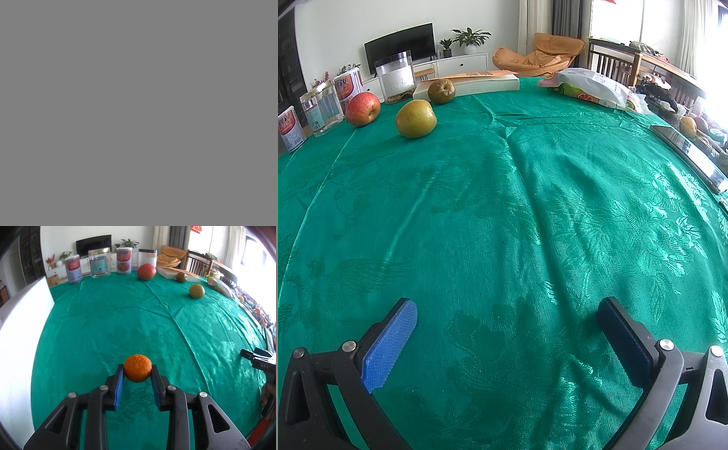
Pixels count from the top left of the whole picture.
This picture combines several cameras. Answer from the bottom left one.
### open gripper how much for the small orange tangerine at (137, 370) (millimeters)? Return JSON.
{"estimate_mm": 30}

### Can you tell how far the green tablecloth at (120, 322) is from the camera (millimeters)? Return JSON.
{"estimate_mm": 198}

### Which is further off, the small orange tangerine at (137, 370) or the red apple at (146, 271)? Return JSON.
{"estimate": "red apple"}

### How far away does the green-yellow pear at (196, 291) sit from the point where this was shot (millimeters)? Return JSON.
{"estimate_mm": 260}

